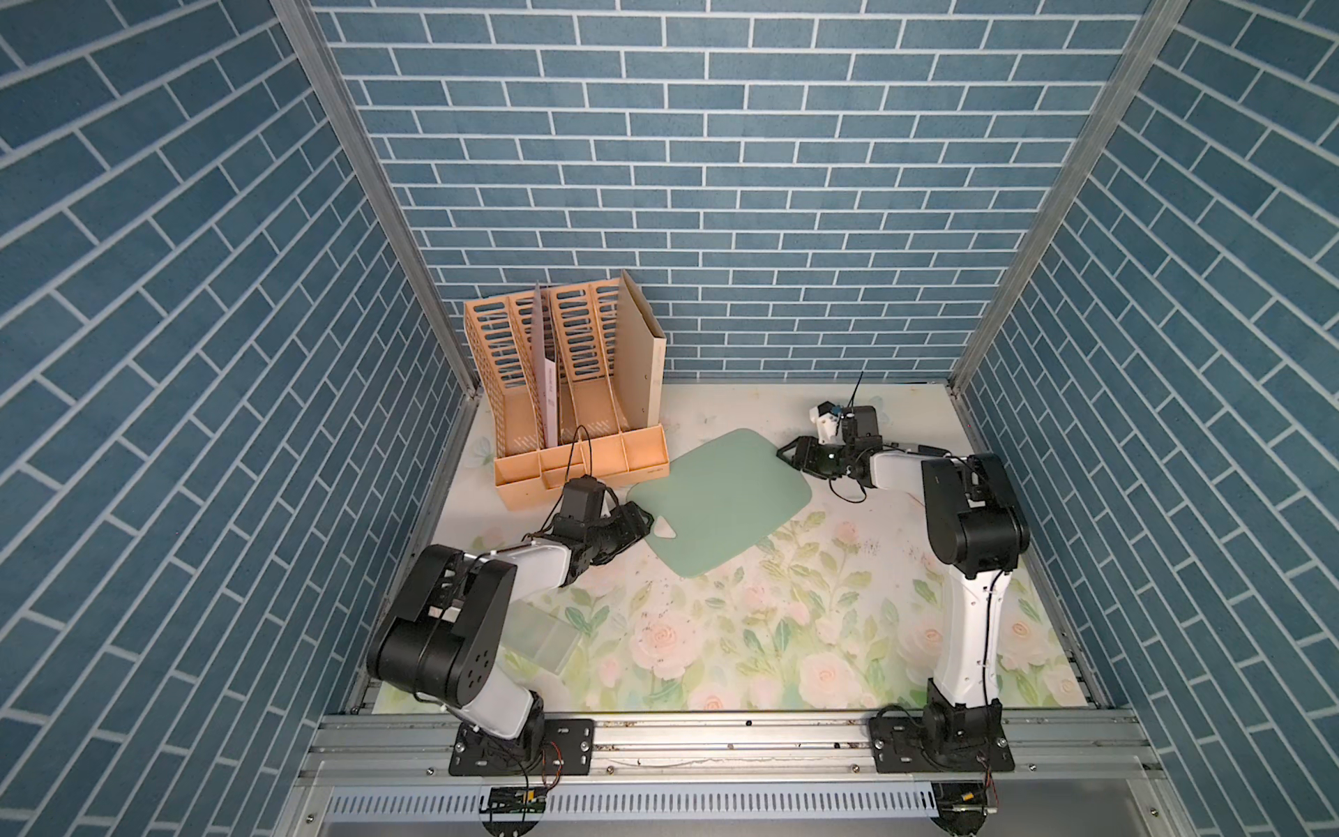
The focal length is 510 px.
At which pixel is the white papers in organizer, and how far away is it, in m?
(545, 377), 0.872 m
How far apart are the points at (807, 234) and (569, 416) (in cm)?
59.3
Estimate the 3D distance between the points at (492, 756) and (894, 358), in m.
1.099
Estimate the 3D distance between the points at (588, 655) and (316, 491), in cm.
48.2
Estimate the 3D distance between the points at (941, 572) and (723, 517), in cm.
44.6
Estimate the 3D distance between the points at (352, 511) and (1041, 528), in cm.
124.3
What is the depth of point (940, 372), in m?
1.264
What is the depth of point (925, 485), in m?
0.626
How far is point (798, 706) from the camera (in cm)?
79.5
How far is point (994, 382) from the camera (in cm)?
114.1
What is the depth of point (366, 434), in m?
0.873
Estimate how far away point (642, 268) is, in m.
1.034
